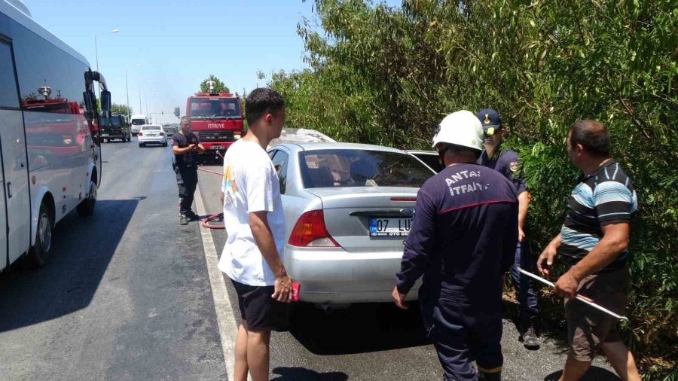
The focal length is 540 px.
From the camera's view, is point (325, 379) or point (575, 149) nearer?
point (575, 149)

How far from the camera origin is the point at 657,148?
3535mm

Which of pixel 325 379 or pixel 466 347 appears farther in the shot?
pixel 325 379

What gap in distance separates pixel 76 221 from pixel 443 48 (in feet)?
23.2

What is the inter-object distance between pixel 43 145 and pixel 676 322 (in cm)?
689

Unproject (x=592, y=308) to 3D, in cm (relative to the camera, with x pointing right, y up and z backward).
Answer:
(143, -67, -306)

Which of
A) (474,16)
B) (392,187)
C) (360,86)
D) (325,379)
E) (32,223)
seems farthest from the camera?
(360,86)

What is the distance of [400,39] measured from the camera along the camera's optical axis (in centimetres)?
912

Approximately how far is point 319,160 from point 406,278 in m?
2.47

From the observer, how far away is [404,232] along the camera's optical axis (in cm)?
421

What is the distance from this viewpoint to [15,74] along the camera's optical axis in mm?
6074

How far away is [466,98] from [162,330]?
5160 millimetres

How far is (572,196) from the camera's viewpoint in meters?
3.08

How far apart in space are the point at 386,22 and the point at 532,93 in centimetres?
430

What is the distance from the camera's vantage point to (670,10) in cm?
319

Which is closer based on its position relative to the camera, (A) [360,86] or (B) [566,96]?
(B) [566,96]

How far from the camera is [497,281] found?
265 cm

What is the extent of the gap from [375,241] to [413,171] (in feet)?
3.84

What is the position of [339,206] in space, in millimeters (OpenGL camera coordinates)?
(3, -123, -4109)

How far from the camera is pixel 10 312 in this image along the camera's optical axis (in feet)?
16.9

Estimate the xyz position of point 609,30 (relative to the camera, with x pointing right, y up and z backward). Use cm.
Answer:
(176, 104, -352)

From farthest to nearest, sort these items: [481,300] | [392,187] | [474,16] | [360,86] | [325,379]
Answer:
[360,86]
[474,16]
[392,187]
[325,379]
[481,300]

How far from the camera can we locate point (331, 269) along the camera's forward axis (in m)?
4.03
